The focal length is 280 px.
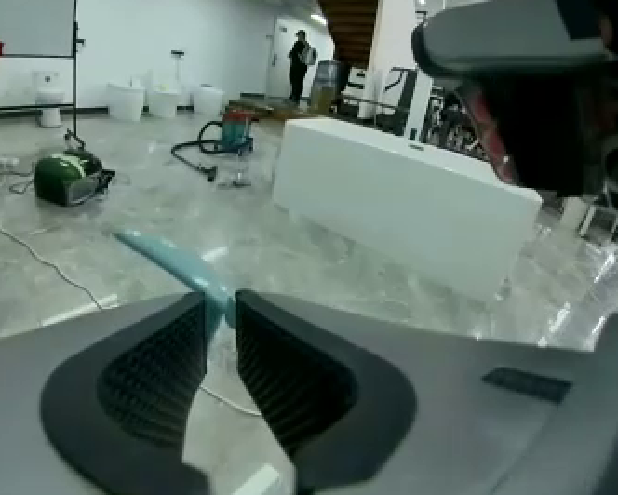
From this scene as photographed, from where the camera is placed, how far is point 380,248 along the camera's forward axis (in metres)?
1.764

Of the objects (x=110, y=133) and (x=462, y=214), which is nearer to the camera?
(x=462, y=214)

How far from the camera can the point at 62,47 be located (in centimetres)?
132.6

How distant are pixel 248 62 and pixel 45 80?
4349 mm

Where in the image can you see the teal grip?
[175, 265]

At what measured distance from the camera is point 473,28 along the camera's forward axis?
8.9 cm

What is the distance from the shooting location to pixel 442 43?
0.318 feet

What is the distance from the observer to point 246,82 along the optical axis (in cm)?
547.7

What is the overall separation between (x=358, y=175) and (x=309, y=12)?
6.386 metres

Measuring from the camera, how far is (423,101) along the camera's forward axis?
13.091 feet

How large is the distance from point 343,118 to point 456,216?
4.102 meters

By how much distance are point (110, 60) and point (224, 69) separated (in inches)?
98.48

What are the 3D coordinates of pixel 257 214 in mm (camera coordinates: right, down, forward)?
(-324, -203, 1806)

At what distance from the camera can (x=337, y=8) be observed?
434.3 centimetres

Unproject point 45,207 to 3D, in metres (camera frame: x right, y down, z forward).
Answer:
(-1.459, -0.124, 1.149)

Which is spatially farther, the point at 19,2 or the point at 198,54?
the point at 198,54

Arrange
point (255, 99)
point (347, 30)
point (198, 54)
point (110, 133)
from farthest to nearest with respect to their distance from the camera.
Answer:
point (255, 99)
point (347, 30)
point (198, 54)
point (110, 133)

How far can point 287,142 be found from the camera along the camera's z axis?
1.784 meters
